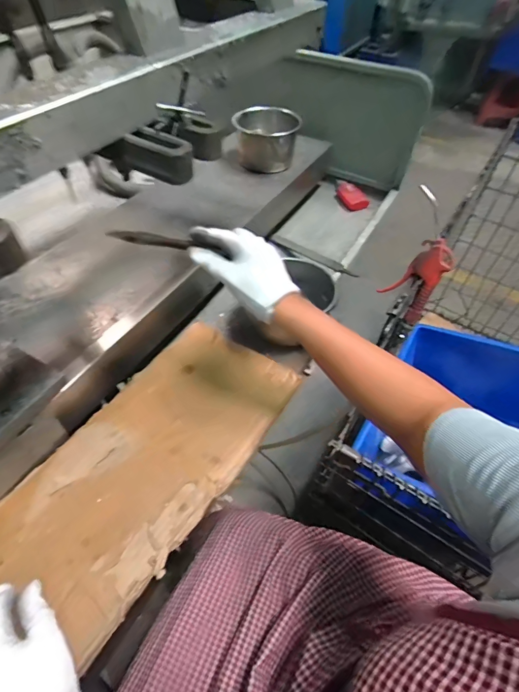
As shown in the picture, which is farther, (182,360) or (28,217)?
(28,217)

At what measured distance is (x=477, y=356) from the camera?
3.905 ft

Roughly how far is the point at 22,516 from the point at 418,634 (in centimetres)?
42.1

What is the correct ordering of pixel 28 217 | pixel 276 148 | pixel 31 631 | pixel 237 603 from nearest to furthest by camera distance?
pixel 31 631
pixel 237 603
pixel 276 148
pixel 28 217

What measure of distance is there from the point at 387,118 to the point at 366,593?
0.976 m

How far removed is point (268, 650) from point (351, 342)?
0.387 meters

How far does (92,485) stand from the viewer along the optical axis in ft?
1.538

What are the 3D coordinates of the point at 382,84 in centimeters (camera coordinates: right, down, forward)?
(27.7, -59.1, 86.6)

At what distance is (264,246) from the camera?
17.67 inches

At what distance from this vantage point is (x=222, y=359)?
1.957 feet

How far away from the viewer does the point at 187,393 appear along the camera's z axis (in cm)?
55.3

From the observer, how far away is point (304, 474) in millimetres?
1211

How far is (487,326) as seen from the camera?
1634 millimetres

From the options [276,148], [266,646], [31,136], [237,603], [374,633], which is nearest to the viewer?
[31,136]

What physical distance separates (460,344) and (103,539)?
1.128 metres

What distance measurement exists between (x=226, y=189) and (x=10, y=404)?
25.76 inches

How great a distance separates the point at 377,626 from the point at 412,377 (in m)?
0.267

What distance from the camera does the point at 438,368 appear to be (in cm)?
130.0

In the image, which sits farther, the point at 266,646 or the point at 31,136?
the point at 266,646

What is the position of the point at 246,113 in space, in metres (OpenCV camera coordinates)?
(-0.029, -0.529, 0.872)

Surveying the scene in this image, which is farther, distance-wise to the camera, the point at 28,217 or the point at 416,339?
the point at 416,339

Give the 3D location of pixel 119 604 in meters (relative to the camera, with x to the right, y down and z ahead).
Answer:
(-0.143, 0.264, 0.392)

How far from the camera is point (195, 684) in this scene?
0.480 metres
